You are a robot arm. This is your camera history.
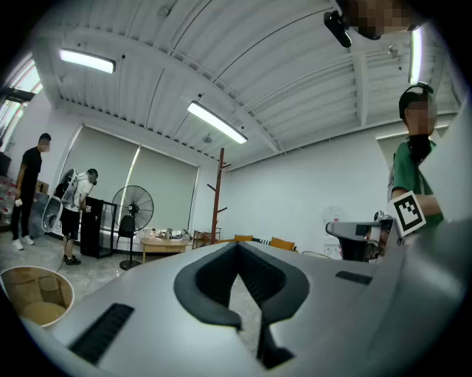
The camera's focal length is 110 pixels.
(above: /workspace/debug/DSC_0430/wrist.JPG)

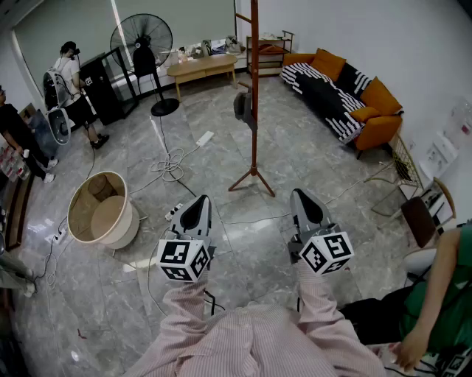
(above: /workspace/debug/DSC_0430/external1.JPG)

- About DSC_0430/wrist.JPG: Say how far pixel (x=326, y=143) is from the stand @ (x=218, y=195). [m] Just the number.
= 2.51
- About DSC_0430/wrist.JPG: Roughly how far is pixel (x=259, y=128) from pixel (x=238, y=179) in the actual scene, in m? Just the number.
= 1.77
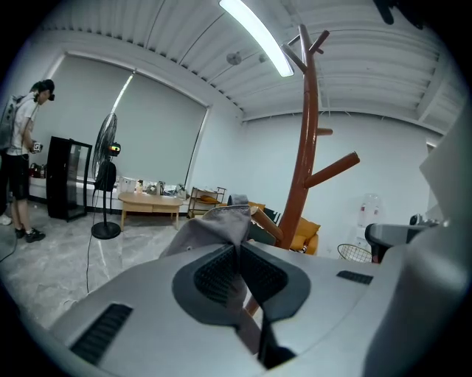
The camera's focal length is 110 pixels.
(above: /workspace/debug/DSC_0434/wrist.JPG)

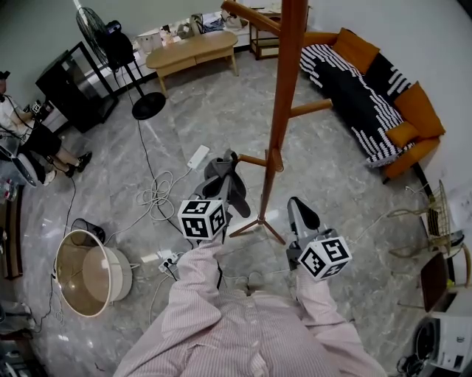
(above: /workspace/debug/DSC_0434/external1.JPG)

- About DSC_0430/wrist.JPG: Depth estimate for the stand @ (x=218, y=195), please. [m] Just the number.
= 0.89
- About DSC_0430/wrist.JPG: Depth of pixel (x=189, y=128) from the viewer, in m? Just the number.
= 2.21
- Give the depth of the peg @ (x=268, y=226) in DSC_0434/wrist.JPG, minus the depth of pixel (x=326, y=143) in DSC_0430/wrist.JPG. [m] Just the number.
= -1.71
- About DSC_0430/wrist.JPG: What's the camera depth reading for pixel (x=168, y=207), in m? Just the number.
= 2.57
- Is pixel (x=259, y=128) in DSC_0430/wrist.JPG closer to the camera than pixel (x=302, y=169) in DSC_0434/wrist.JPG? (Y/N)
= N
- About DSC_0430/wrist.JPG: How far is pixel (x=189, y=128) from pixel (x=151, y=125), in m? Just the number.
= 0.97
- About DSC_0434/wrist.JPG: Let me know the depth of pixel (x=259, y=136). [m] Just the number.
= 2.47
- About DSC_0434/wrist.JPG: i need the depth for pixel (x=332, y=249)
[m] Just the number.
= 1.28
